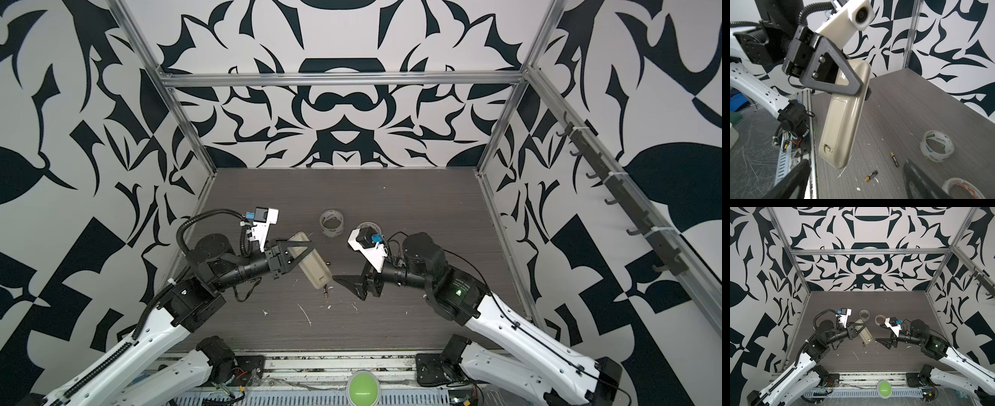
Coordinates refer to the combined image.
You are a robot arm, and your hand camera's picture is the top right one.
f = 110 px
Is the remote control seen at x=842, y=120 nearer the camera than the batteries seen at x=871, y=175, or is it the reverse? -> remote control
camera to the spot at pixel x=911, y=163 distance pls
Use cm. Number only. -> 8.4
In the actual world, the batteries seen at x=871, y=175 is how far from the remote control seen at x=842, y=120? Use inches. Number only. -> 11.8
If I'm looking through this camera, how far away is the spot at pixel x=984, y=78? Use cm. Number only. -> 50.7
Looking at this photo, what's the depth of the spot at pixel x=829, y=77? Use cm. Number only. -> 16.3
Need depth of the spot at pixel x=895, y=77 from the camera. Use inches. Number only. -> 30.2
